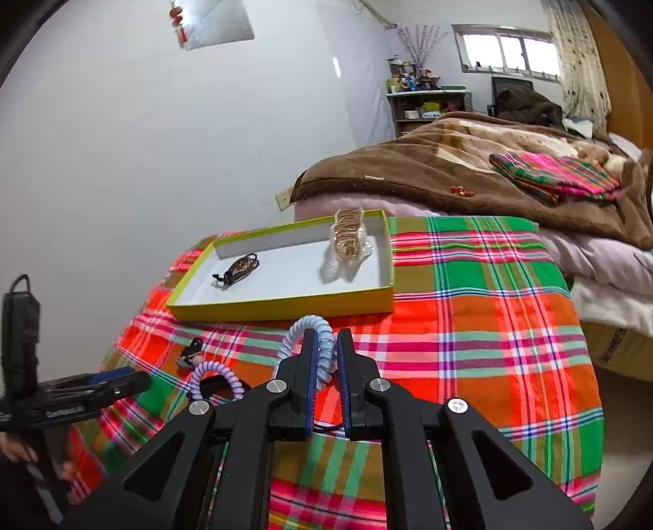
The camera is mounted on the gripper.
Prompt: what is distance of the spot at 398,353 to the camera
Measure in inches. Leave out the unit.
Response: 7.5

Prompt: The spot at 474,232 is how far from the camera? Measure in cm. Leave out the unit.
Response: 27.9

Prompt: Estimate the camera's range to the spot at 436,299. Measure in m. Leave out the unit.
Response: 0.220

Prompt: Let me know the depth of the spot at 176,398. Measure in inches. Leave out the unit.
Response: 7.9

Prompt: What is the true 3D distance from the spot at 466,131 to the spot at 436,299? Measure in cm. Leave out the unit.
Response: 91.8

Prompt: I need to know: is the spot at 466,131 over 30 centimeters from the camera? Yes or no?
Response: Yes

